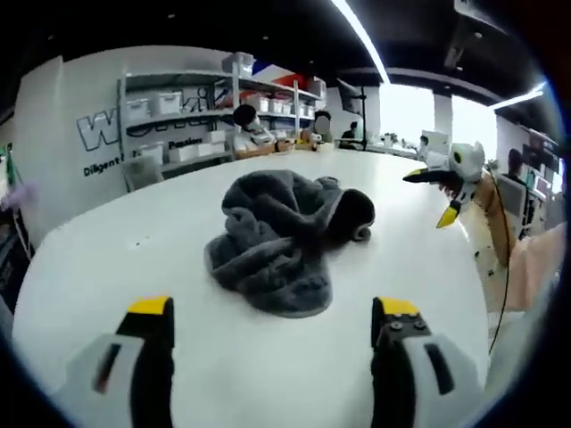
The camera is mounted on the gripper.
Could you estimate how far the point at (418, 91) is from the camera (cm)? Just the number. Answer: 335.1
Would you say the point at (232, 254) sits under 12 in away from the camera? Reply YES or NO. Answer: YES
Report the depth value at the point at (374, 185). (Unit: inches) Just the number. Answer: 23.8
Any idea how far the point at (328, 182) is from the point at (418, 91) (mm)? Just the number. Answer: 5877
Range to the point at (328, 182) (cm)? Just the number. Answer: 49.7
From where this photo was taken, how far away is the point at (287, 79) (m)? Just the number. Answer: 3.722
